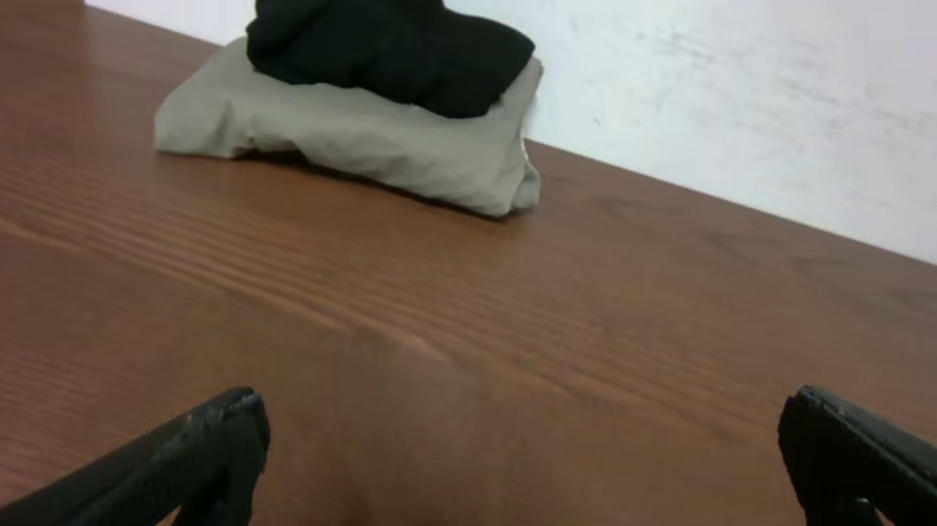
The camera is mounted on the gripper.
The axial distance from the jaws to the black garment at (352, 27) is 38 cm.
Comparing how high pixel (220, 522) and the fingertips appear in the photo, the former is lower.
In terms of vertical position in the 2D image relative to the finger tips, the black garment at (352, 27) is further up.
